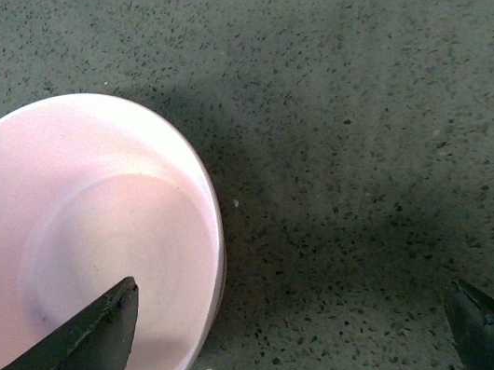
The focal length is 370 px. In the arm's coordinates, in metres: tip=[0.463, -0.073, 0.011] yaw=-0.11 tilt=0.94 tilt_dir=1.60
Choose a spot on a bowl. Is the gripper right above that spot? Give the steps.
Bowl: at (89, 195)
Going straight down, the gripper lands at: (301, 309)
Gap right in the picture: about -0.092 m
Gap up in the picture: about 0.048 m
Picture right, in the arm's axes = (cos(yaw), sin(yaw)) = (cos(-0.11), sin(-0.11)) = (0.994, -0.110)
Picture up, in the arm's axes = (-sin(yaw), cos(yaw)) = (0.110, 0.994)
Move = gap right * picture right + gap up * picture up = -0.092 * (0.994, -0.110) + 0.048 * (0.110, 0.994) = (-0.086, 0.058) m
New position = tip + move = (0.463, -0.073) + (-0.086, 0.058) = (0.377, -0.015) m
Distance to move = sqrt((-0.086)^2 + 0.058^2) = 0.104 m
Lined up (within 0.02 m)? 0.104 >= 0.02, so no
